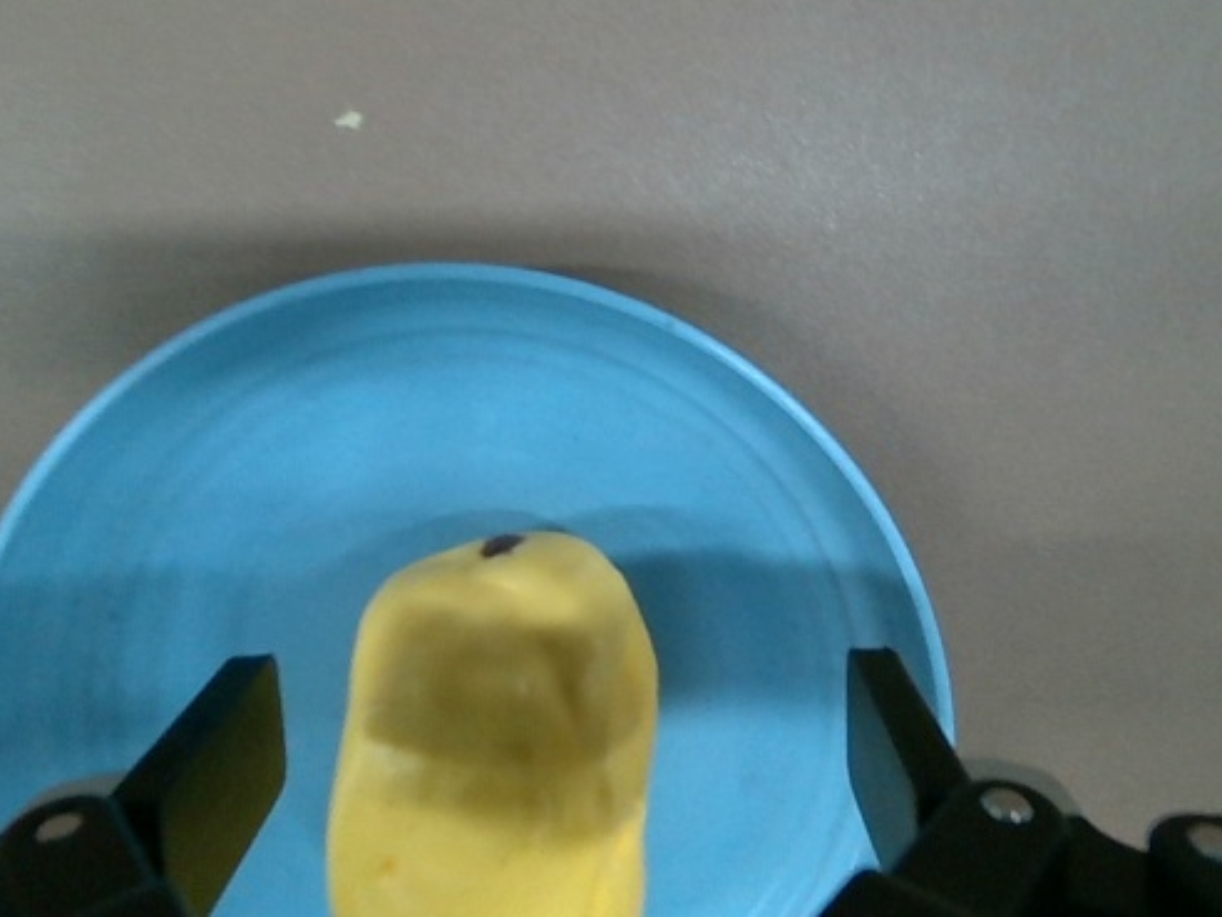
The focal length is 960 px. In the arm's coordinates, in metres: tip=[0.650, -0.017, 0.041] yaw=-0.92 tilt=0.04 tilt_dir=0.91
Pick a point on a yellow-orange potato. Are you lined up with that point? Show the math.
Yellow-orange potato: at (495, 731)
Going straight down, the gripper lands at: (566, 674)
Offset right in the picture ≈ -0.011 m
Offset up in the picture ≈ -0.008 m
Picture right, in the arm's axes = (cos(yaw), sin(yaw)) = (cos(-0.92), sin(-0.92)) = (0.606, -0.796)
Picture up, in the arm's axes = (-sin(yaw), cos(yaw)) = (0.796, 0.606)
Move = offset right × picture right + offset up × picture up = -0.011 × (0.606, -0.796) + (-0.008) × (0.796, 0.606) = (-0.013, 0.004) m
Goal = tip + move = (0.650, -0.017) + (-0.013, 0.004) = (0.637, -0.013) m
Length of the move = √((-0.013)² + 0.004²) = 0.014 m
Lined up (within 0.02 m)? 0.014 < 0.02, so yes
